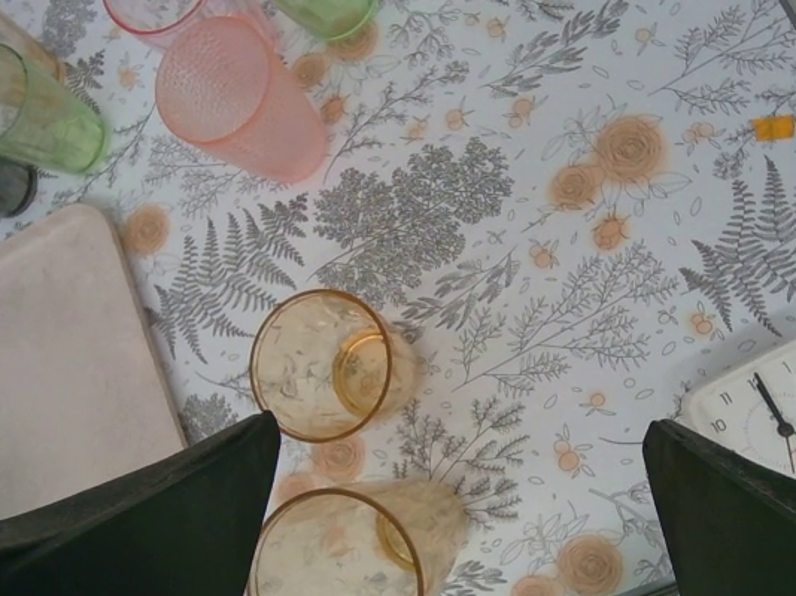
From the camera's view, if the gripper moved a little leftward, would the space between it and the white clock at column 793, row 409 get larger or smaller?
[a] larger [b] smaller
a

Does moving the beige tray at column 81, row 413 to the image centre require increasing its x-coordinate?
[a] yes [b] no
a

